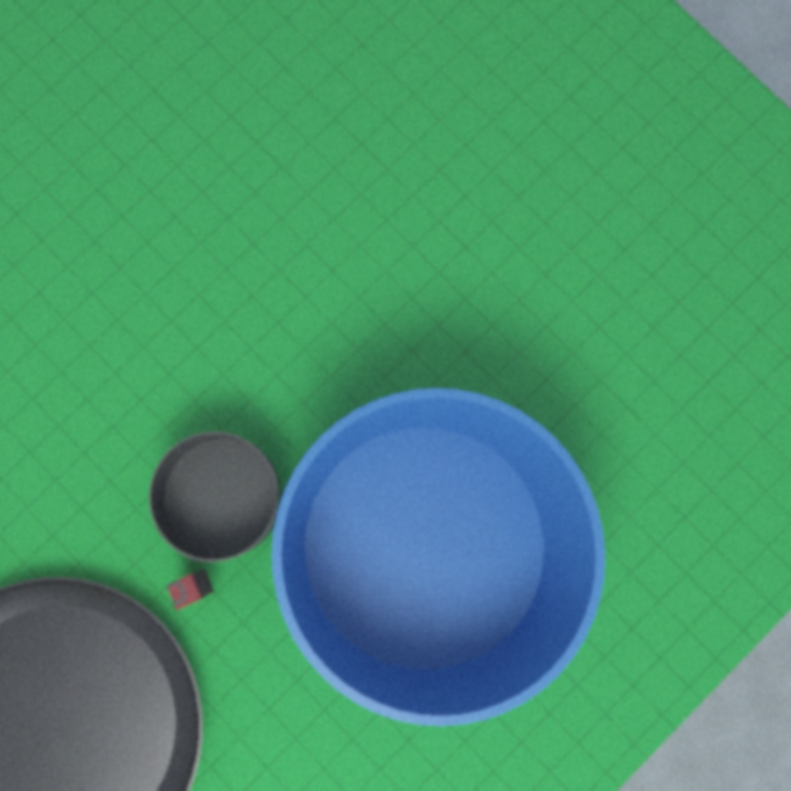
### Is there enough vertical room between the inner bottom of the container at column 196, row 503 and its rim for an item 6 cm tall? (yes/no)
no

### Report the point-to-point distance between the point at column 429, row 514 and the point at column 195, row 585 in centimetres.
roughly 14 cm

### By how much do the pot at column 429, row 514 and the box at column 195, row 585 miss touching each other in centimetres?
roughly 5 cm

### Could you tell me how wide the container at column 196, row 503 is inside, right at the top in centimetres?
roughly 7 cm

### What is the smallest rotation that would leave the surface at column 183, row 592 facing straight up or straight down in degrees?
roughly 0°

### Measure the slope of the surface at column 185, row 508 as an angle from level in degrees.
roughly 0°

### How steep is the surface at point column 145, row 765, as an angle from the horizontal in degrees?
roughly 0°

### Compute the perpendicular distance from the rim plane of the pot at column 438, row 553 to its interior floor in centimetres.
roughly 9 cm

